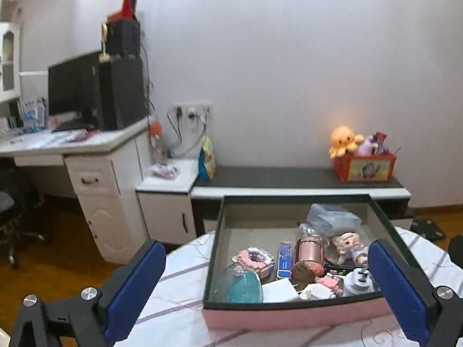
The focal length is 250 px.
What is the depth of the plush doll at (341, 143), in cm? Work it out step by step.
True size ≈ 14.8 cm
Endpoints: (330, 137), (354, 151)
Size in pixels = √((354 - 330)² + (151 - 137)²) = 28 px
Distance from the camera = focal length · true size / size in pixels = 250 · 14.8 / 28 = 132.1 cm
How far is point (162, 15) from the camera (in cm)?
110.2
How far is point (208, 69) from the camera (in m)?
1.239
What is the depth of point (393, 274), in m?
0.083
